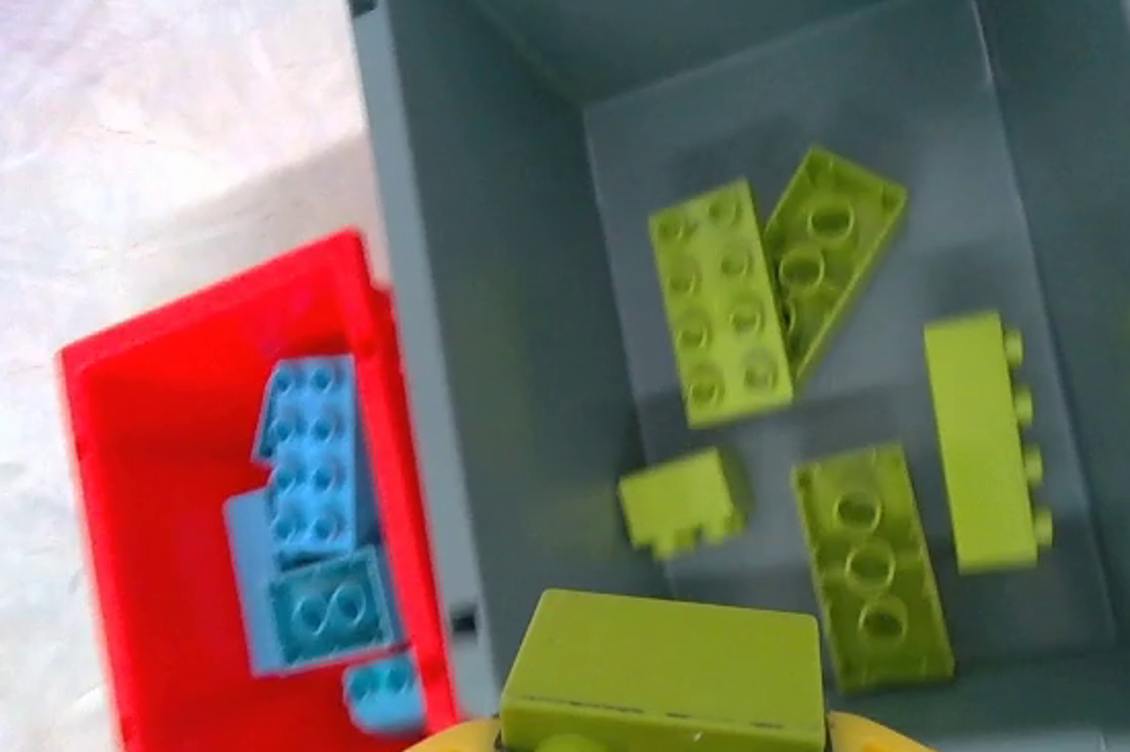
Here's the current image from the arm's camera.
Q1. Does the lime brick at x=874, y=580 measure less than 1 centimetre from side to side?
[1] No
[2] Yes
A1. [1] No

Q2. What's the span of the lime brick at x=874, y=580 along its longest direction?
[1] 6.5 centimetres
[2] 3.3 centimetres
[3] 24.8 centimetres
[4] 12.7 centimetres
A2. [1] 6.5 centimetres

Q3. The grey bin at x=549, y=103 is how far from the camera?
[1] 2.9 centimetres
[2] 5.9 centimetres
[3] 25.2 centimetres
[4] 12.2 centimetres
A3. [3] 25.2 centimetres

Q4. Next, the distance between the grey bin at x=549, y=103 and the lime brick at x=874, y=580.
[1] 29.8 centimetres
[2] 17.5 centimetres
A4. [2] 17.5 centimetres

Q5. closest to cam between the blue brick at x=381, y=689 and the lime brick at x=874, y=580?
[1] the blue brick
[2] the lime brick
A5. [2] the lime brick

